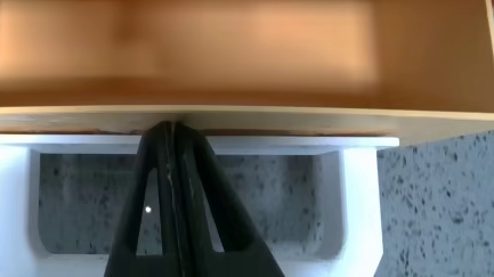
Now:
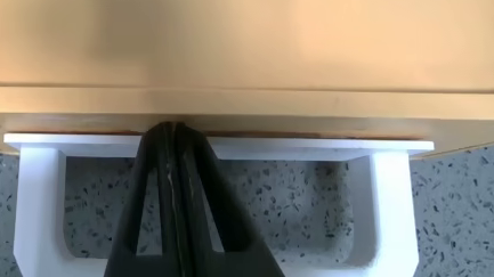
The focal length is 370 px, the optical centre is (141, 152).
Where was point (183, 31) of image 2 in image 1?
out of view
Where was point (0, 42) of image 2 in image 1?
out of view
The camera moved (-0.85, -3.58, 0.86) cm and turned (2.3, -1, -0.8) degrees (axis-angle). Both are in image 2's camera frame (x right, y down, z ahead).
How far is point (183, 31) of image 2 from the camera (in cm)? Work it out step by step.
Same point in image 1: out of view, so can't triangulate
Depth by eye: about 11.5 cm
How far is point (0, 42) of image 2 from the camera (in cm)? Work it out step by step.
Same point in image 1: out of view, so can't triangulate
Depth by eye: about 11.3 cm
